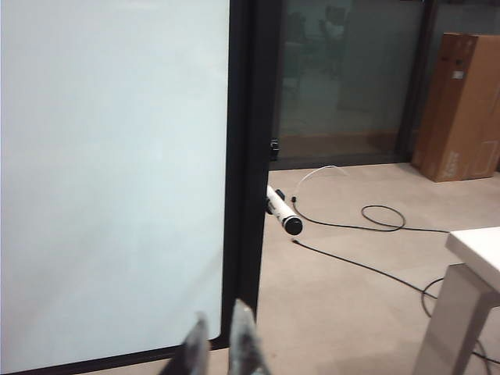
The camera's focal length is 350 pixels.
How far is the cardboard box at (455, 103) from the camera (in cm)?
243.1
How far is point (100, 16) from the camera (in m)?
0.244
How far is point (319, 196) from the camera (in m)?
2.277
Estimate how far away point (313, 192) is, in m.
2.330
